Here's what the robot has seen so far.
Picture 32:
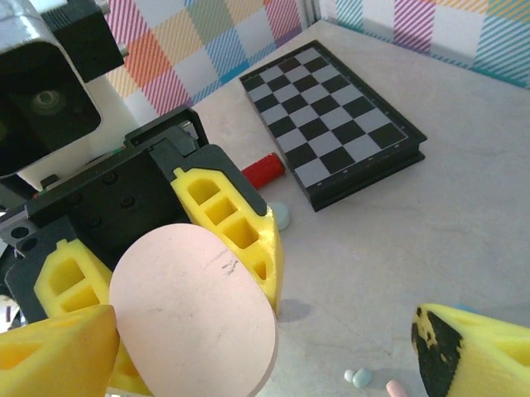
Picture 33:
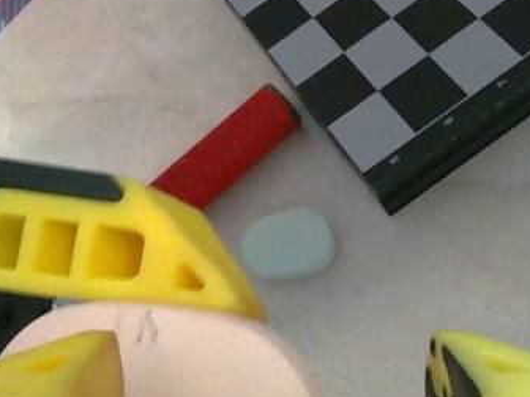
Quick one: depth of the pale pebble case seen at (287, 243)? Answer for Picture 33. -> Around 39.6 cm.
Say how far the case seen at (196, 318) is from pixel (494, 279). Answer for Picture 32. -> approx 38.6 cm
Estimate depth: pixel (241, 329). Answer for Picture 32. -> 8.8 cm or so.
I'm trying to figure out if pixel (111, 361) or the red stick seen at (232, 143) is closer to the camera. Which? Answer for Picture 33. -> Looks like pixel (111, 361).
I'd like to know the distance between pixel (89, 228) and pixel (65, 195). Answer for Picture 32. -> Roughly 2.0 cm.
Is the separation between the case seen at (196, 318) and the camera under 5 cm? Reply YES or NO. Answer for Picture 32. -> NO
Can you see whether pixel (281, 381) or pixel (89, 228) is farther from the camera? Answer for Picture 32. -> Probably pixel (281, 381).
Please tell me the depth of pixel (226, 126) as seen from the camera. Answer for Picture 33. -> Somewhere near 42.7 cm.
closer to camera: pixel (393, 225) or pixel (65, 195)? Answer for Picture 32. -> Should be pixel (65, 195).
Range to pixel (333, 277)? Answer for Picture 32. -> Approximately 41.4 cm.
